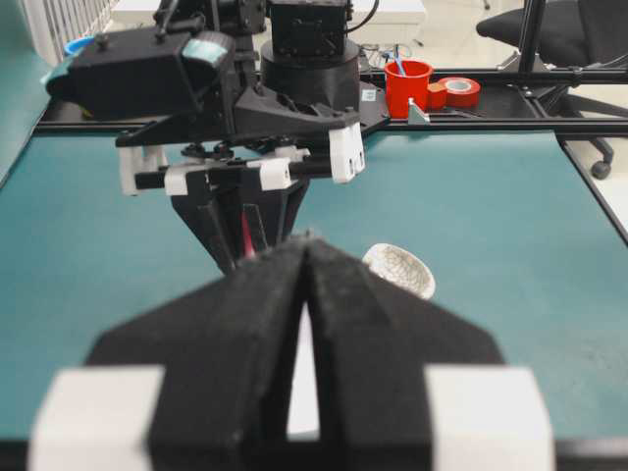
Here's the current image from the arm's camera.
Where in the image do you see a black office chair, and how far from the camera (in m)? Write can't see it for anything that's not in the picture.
x=578, y=29, 1.722 meters

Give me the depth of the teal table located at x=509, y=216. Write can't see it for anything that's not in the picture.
0.649 meters

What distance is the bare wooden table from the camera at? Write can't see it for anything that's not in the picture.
can't see it

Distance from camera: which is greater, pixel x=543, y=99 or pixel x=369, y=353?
pixel x=543, y=99

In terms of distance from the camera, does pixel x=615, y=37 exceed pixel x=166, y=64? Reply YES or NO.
YES

